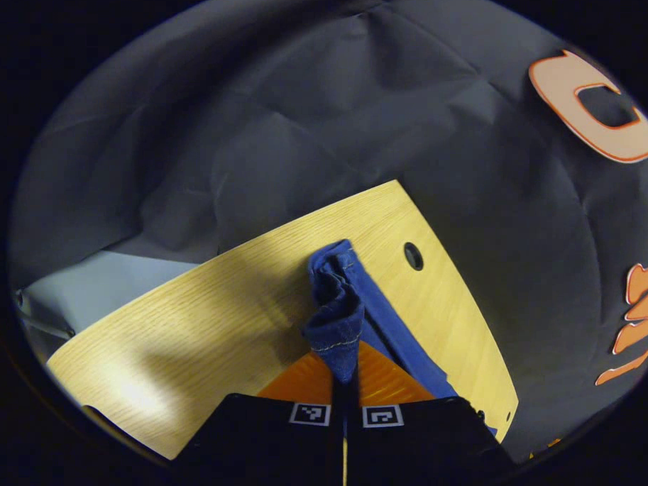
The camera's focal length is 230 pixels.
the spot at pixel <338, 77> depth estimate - 11.9 in
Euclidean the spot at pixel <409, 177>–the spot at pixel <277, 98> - 12.5 in
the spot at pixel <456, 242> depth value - 16.8 in
